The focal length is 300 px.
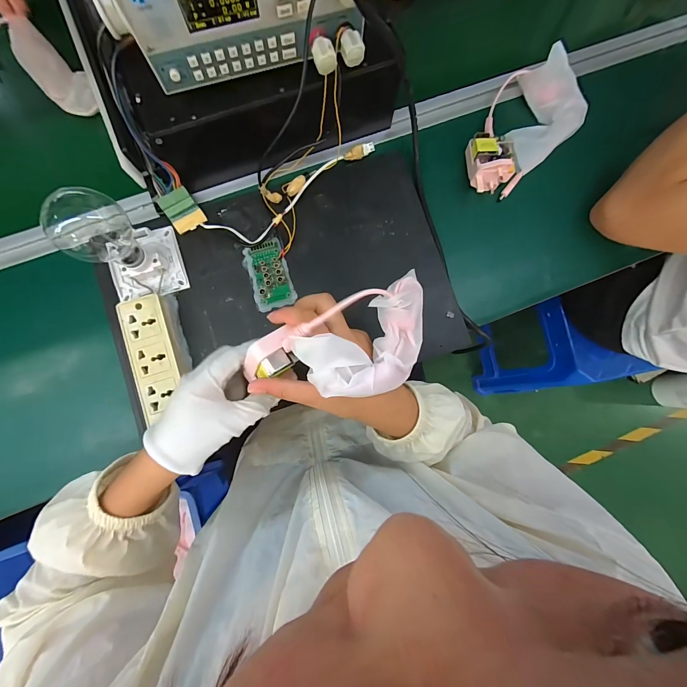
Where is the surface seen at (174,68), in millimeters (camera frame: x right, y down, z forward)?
(-161, -262, 289)

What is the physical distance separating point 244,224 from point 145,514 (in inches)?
13.71

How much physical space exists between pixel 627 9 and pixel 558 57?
333mm

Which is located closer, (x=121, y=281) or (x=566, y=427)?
(x=121, y=281)

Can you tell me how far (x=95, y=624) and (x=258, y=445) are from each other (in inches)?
9.36

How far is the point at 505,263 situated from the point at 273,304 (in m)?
0.339

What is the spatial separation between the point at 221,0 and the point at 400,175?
260mm

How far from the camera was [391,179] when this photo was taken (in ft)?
1.416

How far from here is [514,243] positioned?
444mm

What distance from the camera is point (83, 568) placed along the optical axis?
0.847 feet

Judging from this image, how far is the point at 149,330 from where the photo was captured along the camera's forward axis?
363mm

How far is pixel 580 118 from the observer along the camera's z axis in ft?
1.427

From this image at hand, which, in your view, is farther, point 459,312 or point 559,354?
point 559,354

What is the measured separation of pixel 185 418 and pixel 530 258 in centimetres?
48.5

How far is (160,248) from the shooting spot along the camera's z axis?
1.302ft

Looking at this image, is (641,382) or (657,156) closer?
(657,156)

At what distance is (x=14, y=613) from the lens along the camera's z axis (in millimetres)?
274

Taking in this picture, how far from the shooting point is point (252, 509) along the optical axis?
1.128ft

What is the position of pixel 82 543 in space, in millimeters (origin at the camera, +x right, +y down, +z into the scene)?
(-224, 171, 259)

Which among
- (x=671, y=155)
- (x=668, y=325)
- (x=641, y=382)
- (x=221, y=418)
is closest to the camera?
(x=221, y=418)

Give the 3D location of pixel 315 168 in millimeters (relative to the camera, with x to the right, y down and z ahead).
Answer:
(-38, -237, 410)

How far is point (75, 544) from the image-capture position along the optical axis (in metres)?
0.259

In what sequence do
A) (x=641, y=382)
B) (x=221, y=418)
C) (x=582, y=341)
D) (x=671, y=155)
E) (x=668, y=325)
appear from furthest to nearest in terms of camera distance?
(x=641, y=382) > (x=582, y=341) > (x=668, y=325) > (x=671, y=155) > (x=221, y=418)
